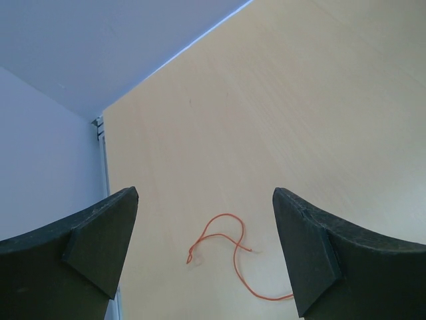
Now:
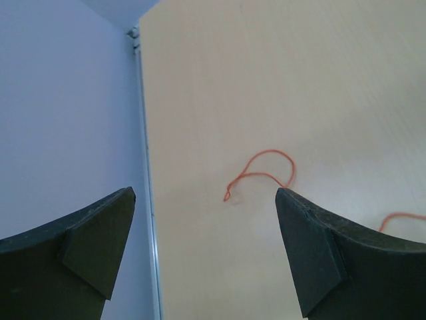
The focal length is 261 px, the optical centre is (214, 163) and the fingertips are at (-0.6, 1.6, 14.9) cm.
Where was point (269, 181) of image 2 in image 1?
[224, 241]
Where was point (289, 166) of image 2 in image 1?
[240, 226]
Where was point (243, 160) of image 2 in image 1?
[202, 224]
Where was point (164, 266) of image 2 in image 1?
out of view
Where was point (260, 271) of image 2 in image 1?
out of view
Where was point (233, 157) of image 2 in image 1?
[192, 223]
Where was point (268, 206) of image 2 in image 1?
[225, 264]
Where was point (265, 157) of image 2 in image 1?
[220, 220]
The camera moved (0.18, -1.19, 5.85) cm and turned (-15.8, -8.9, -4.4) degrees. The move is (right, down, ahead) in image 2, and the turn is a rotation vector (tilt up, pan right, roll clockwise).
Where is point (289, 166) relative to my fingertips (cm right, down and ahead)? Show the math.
Same point in image 1: (240, 226)
Lens distortion: small, but the shift is too small to rely on once the turn is undone
Depth by eye ~ 29.2 cm
Right of the camera = (x - centre x) * depth / focal length = (289 - 214) * 29.2 / 261 = 8.4 cm
Down from the camera = (y - centre y) * depth / focal length = (166 - 163) * 29.2 / 261 = 0.3 cm
From the fingertips = (right, down, depth) - fingertips = (8.4, 0.3, 29.2) - (-0.6, 1.6, 14.9) = (9.0, -1.3, 14.3) cm
If I closed now, would that point be between the fingertips? no
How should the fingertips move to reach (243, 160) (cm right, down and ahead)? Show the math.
Same point in image 1: (202, 224)
Lens distortion: small
Corrected for the turn = (202, 224) rotated by (15.8, 8.9, 4.4) degrees = (241, 151)
Parallax in y = 151 - 160 = -9 px, too small to triangulate
Depth by eye ~ 32.7 cm
Right of the camera = (x - centre x) * depth / focal length = (243 - 214) * 32.7 / 261 = 3.6 cm
Down from the camera = (y - centre y) * depth / focal length = (160 - 163) * 32.7 / 261 = -0.4 cm
From the fingertips = (right, down, depth) - fingertips = (3.6, -0.4, 32.7) - (-0.6, 1.6, 14.9) = (4.2, -2.0, 17.8) cm
If I closed now, would that point be between the fingertips? no
